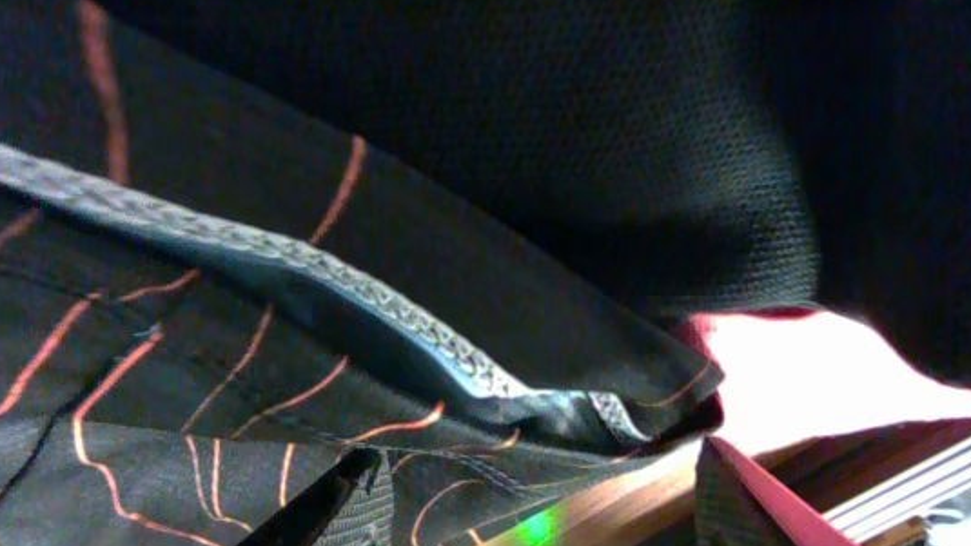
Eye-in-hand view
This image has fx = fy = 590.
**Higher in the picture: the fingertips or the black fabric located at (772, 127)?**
the black fabric located at (772, 127)

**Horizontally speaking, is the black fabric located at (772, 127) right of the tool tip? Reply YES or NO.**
YES

